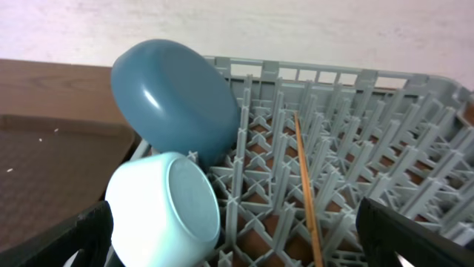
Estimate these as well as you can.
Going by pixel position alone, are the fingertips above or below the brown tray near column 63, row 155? below
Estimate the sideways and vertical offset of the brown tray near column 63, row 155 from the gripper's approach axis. left: 27.5 cm / down: 12.0 cm
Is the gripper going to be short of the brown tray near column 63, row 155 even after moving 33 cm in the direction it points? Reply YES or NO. NO
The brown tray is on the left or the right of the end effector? left
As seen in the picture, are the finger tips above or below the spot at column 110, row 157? below
